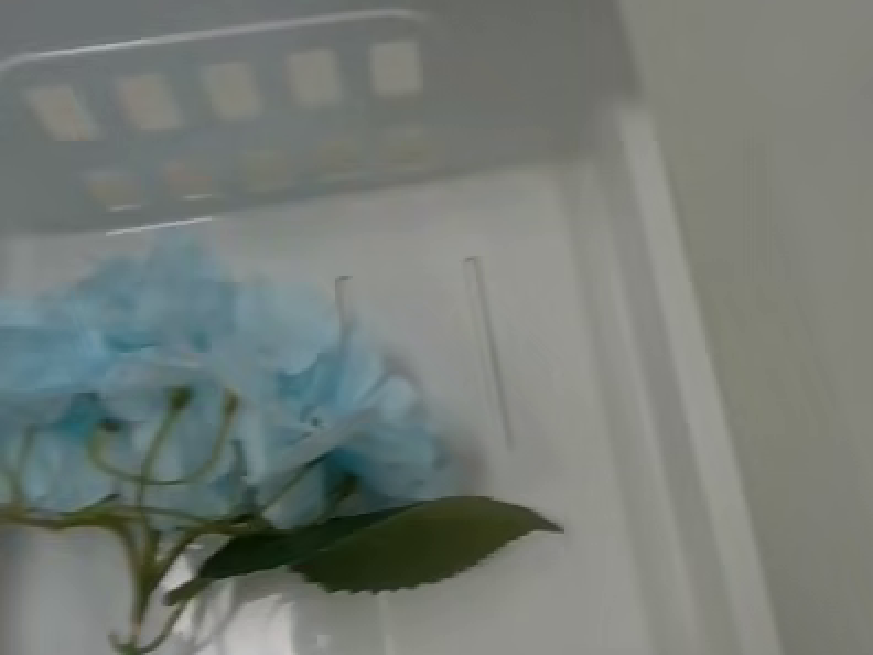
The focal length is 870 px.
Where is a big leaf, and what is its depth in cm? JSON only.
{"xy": [428, 543], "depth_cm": 28.5}
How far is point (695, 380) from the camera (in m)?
0.27
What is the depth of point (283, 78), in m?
0.27
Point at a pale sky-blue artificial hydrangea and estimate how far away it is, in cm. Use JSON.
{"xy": [263, 415], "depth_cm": 24.2}
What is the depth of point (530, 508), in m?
0.31
